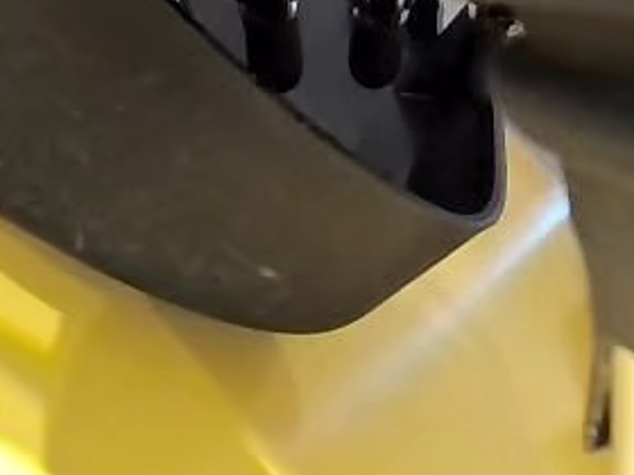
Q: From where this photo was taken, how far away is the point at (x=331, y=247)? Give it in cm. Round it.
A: ~12 cm
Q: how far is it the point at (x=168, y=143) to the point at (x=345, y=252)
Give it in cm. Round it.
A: ~4 cm
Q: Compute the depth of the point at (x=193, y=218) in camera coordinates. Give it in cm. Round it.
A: ~11 cm
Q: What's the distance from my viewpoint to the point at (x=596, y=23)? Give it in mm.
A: ~56 mm
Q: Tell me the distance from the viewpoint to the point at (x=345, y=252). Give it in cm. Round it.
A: ~12 cm
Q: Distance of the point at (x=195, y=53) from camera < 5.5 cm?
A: No
